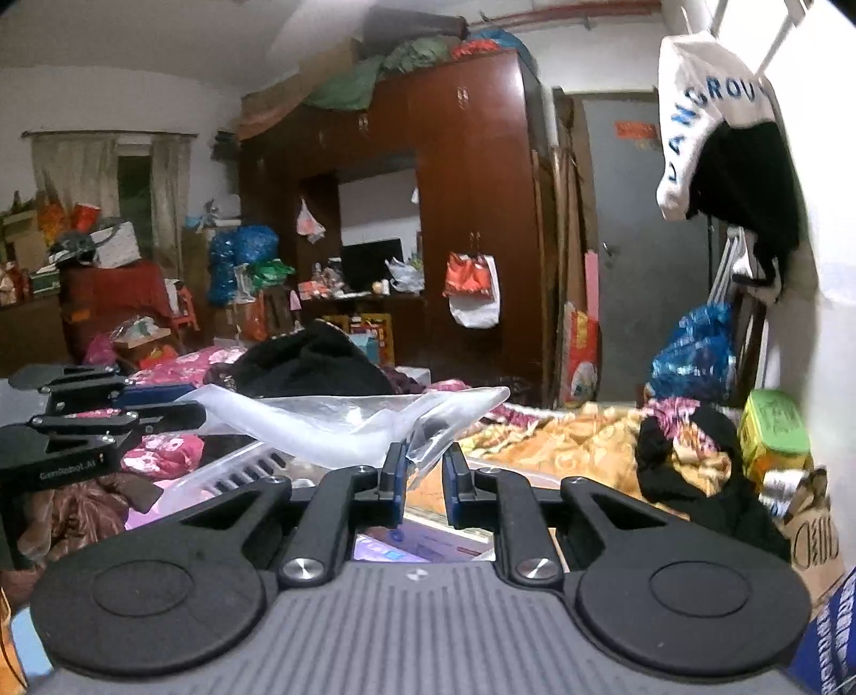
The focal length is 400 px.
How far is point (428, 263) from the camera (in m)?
2.556
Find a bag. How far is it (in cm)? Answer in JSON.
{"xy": [468, 276], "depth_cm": 236.8}
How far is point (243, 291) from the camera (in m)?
2.899
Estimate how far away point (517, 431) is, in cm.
119.5
